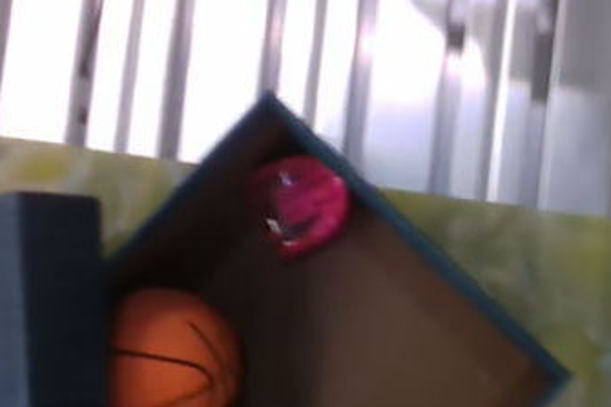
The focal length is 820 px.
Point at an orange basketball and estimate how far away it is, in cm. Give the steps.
Location: (174, 344)
Opposite edges: (110, 367), (239, 367)
Span in the image = 239 - 110 = 129 px
True span ≈ 4.9 cm
Depth = focal length * true span / span in the image = 820 * 4.9 / 129 = 31.1 cm
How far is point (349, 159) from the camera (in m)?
0.360
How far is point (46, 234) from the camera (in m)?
0.263
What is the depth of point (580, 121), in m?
0.361
